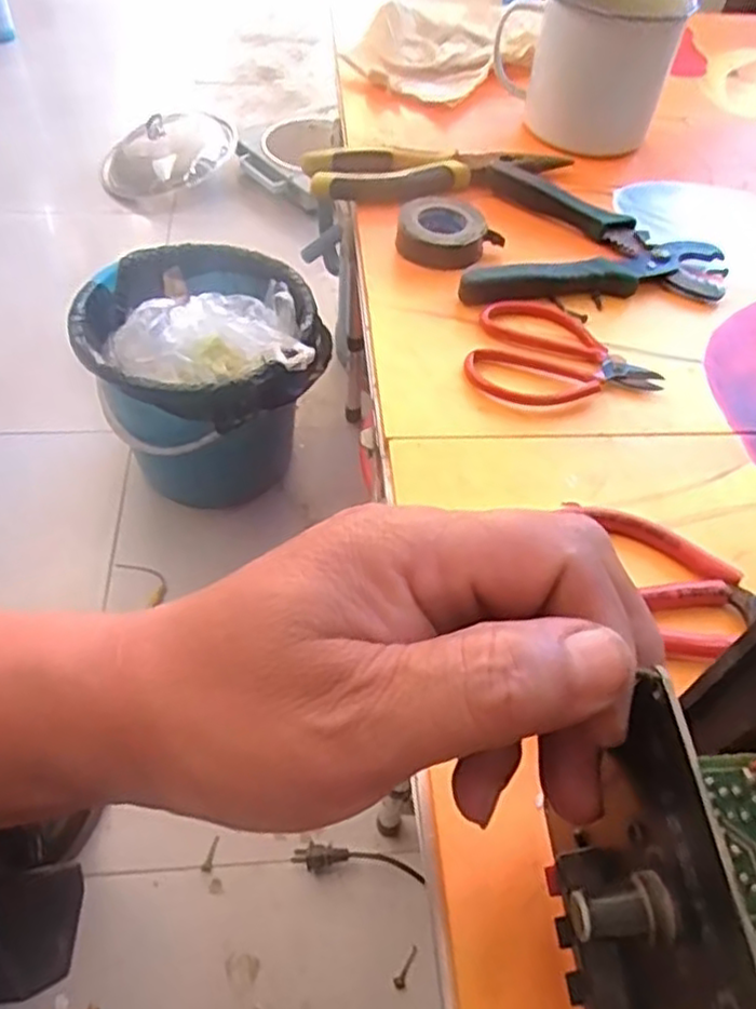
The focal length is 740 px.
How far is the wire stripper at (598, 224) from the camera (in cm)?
46.9
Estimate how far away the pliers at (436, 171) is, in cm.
50.3
